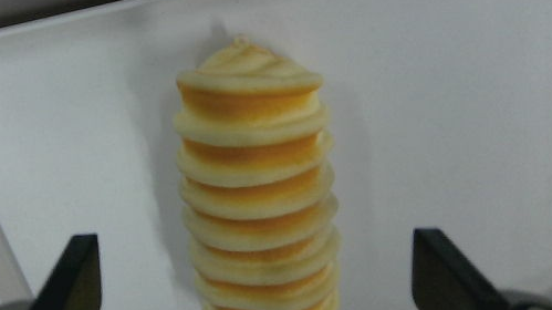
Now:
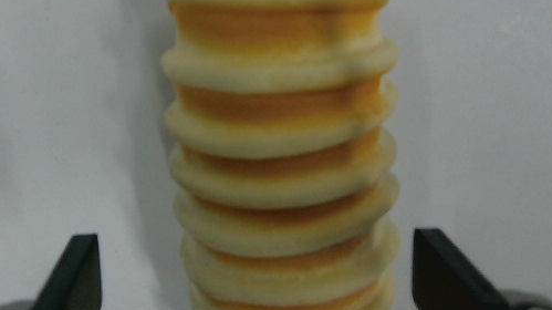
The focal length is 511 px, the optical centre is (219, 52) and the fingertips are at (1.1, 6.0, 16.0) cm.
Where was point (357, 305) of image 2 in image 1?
[308, 286]
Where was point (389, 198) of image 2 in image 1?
[328, 214]
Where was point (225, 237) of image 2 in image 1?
[214, 237]
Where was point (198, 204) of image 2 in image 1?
[196, 215]
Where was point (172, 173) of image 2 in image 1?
[180, 193]
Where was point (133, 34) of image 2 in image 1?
[154, 98]
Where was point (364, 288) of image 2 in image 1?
[312, 275]
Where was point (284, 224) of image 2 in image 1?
[252, 229]
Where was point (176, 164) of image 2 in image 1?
[182, 188]
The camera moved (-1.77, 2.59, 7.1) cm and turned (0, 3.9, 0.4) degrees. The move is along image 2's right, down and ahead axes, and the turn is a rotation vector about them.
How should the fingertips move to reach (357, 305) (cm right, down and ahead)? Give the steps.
In image 1: (308, 286)
Lens distortion: small
Without the rotation = (308, 286) rotated by (0, -3.9, -0.4) degrees = (274, 283)
Disparity in x = 274 - 357 = -83 px
Pixels from centre = 274 - 219 = 55 px
Depth = (focal length · move right - pixels from centre · move ahead) / disparity = (511 · (-1.77) - 55 · 7.1) / (-83) = (-904.47 - 390.5) / (-83) = -1294.97 / (-83) = 15.6 cm
Right of the camera = (x - centre x) · depth / focal length = (357 - 219) · 15.6 / 511 = 4.2 cm
Down from the camera = (y - centre y) · depth / focal length = (305 - 52) · 15.6 / 511 = 7.7 cm
Offset = (right, down, depth) - fingertips = (4.2, 7.7, 15.6) - (1.1, 6.0, 16.0) = (3.1, 1.7, -0.4) cm
Between the fingers? maybe
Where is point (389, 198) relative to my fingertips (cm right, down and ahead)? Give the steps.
In image 1: (328, 214)
Lens distortion: small
Without the rotation = (328, 214) rotated by (0, -3.9, -0.4) degrees = (293, 211)
Disparity in x = 293 - 389 = -96 px
Pixels from centre = 293 - 219 = 74 px
Depth = (focal length · move right - pixels from centre · move ahead) / disparity = (511 · (-1.77) - 74 · 7.1) / (-96) = (-904.47 - 525.4) / (-96) = -1429.87 / (-96) = 14.9 cm
Right of the camera = (x - centre x) · depth / focal length = (389 - 219) · 14.9 / 511 = 5.0 cm
Down from the camera = (y - centre y) · depth / focal length = (198 - 52) · 14.9 / 511 = 4.3 cm
Offset = (right, down, depth) - fingertips = (5.0, 4.3, 14.9) - (1.1, 6.0, 16.0) = (3.9, -1.7, -1.1) cm
Between the fingers? maybe
